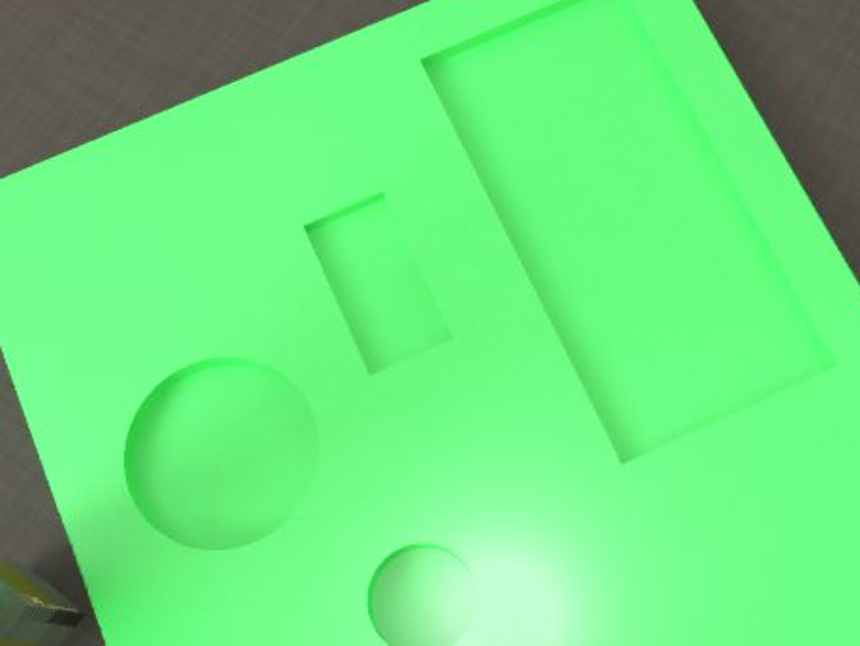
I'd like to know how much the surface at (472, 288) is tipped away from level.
0 degrees
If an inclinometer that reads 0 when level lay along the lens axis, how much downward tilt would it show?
72 degrees
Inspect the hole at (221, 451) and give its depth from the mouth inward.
7 mm
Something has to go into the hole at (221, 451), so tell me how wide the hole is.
44 mm
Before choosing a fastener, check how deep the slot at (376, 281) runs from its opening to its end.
4 mm
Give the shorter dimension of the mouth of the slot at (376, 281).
21 mm
